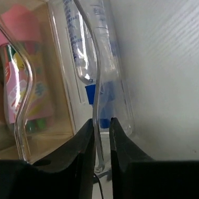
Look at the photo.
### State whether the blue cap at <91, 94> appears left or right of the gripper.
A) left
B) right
A) left

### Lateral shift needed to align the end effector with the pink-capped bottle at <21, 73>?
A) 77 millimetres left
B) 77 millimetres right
A) 77 millimetres left

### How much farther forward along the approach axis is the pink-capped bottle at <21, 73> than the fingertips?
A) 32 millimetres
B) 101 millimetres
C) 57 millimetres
C) 57 millimetres

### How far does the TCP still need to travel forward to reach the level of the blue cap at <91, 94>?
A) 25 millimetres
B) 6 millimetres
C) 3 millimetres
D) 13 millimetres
A) 25 millimetres

